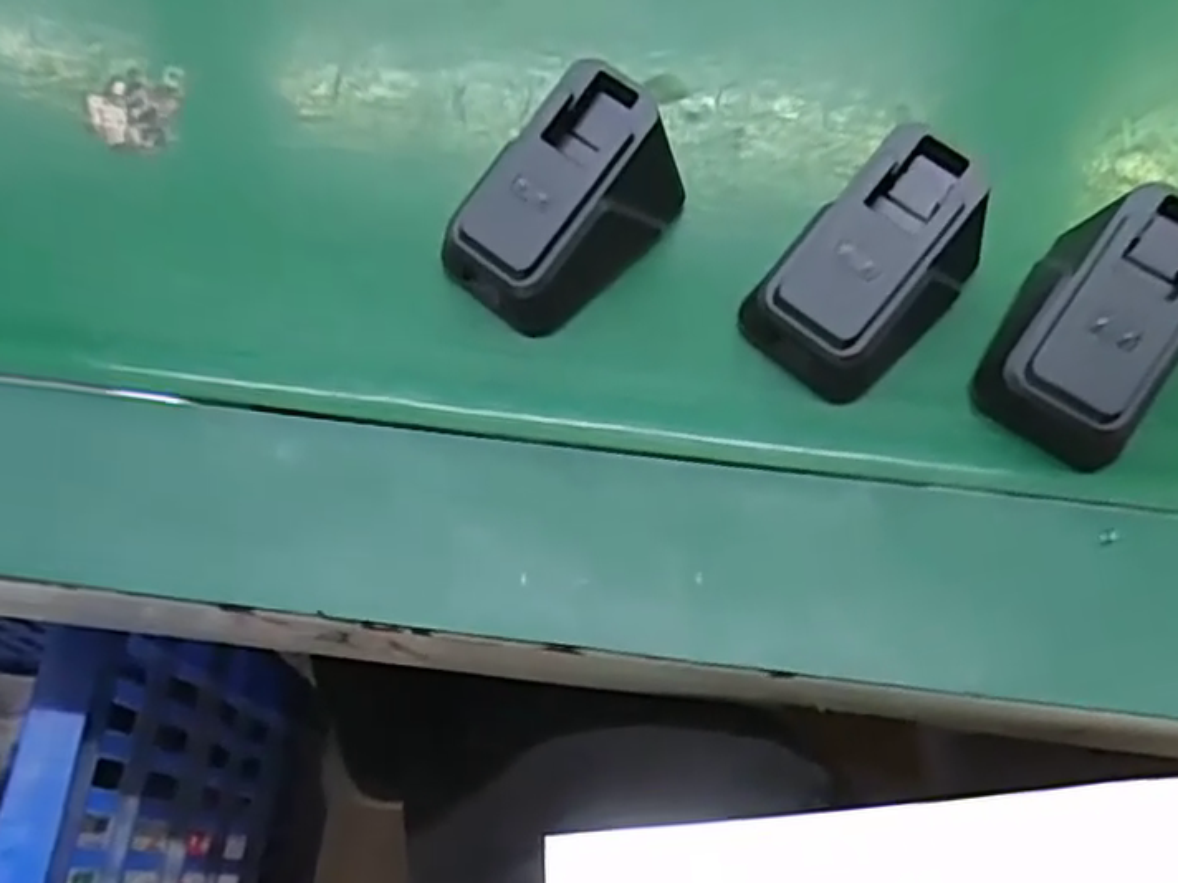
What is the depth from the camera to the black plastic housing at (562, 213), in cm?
27.1
